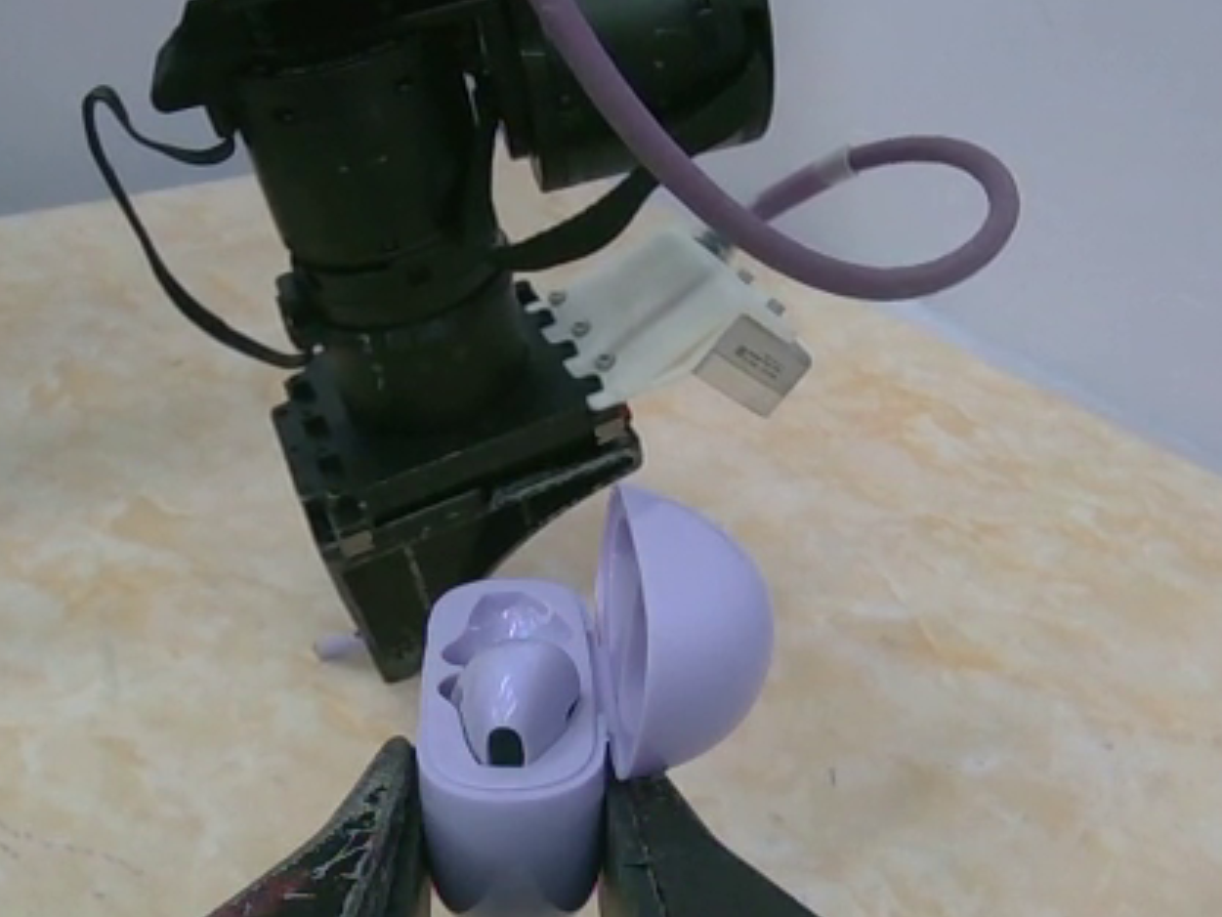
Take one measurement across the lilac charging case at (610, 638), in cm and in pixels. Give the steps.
Real size ≈ 4.8 cm
Edges: (428, 851), (710, 522)
Apparent size = sqrt((710 - 428)^2 + (851 - 522)^2) = 433 px
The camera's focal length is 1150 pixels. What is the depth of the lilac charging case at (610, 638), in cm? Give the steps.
Depth = focal length * real size / apparent size = 1150 * 4.8 / 433 = 12.7 cm
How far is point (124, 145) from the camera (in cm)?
74.0
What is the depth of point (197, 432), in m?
0.510
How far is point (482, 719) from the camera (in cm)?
12.2
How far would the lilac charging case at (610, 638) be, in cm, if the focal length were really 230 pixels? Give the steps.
Depth = focal length * real size / apparent size = 230 * 4.8 / 433 = 2.5 cm
